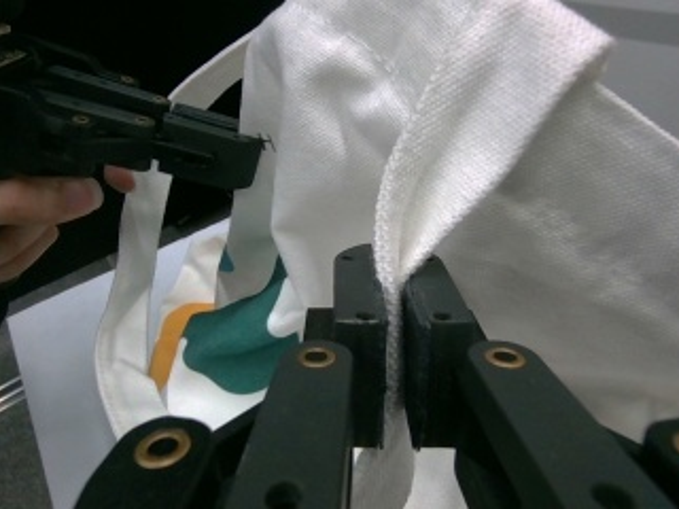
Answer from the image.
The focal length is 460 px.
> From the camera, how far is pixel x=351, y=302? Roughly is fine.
That's 8cm.
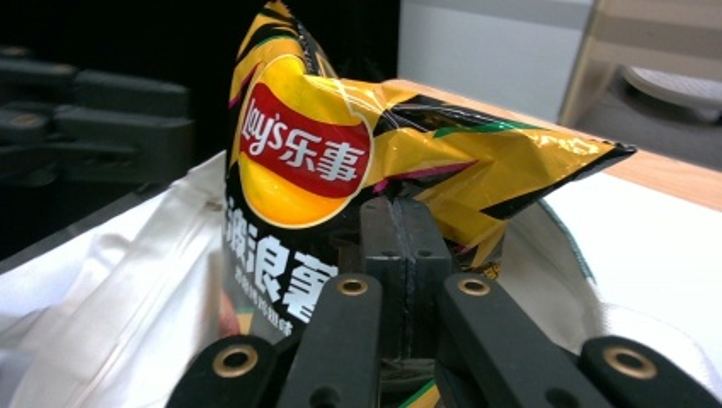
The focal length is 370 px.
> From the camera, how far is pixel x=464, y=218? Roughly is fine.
That's 13cm.
